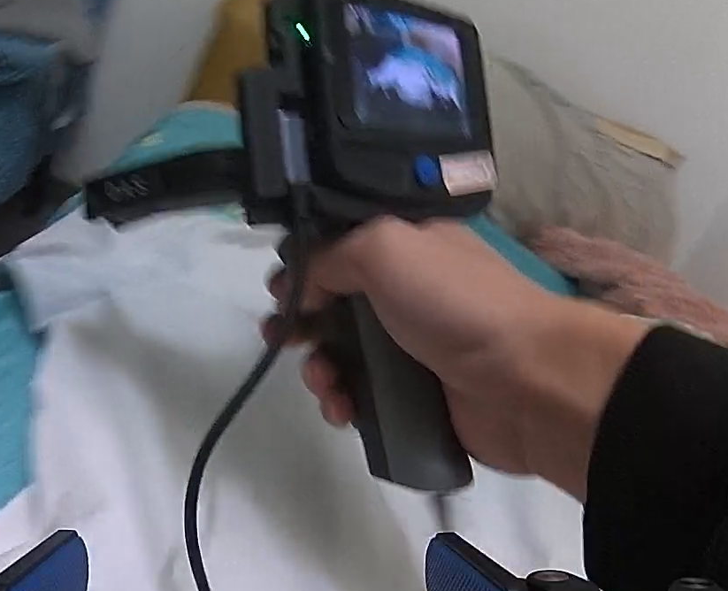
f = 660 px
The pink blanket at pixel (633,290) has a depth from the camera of 914 mm.
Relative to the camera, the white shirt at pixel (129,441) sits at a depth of 299 mm.
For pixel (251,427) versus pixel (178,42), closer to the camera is pixel (251,427).
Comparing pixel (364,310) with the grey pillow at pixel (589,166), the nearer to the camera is pixel (364,310).
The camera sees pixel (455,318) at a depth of 207 mm.
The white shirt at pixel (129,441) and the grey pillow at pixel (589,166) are 975 mm apart.
